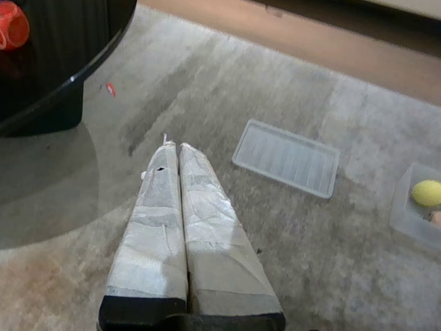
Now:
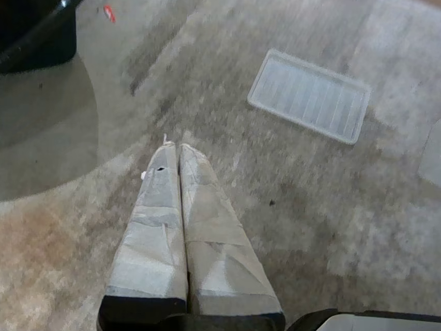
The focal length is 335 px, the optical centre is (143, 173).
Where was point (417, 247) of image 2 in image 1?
[398, 293]
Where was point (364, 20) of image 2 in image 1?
[328, 97]
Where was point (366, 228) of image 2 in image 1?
[349, 274]
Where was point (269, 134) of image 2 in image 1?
[253, 190]
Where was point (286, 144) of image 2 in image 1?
[268, 198]
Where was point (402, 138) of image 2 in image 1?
[372, 194]
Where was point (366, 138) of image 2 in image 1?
[340, 194]
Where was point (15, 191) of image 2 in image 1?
[20, 239]
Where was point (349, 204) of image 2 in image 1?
[331, 252]
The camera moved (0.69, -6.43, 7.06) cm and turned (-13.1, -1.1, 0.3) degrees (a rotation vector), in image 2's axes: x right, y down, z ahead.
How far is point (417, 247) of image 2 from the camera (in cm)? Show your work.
Match in image 1: (398, 293)
Lens distortion: too large to triangulate
Depth ≈ 69.1 cm
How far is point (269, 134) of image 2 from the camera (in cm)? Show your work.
Match in image 1: (253, 190)
Lens distortion: small
Without the rotation = (253, 190) rotated by (13.1, 1.1, -0.3) degrees = (262, 112)
Shift in y = 112 - 134 = -22 px
Pixels from centre = 112 - 173 = -61 px
Depth = (focal length * move down - pixels from centre * move ahead) / shift = (335 * (-6.43) - (-61) * 7.06) / (-22) = (-2154.05 - (-430.66)) / (-22) = -1723.39 / (-22) = 78.3 cm
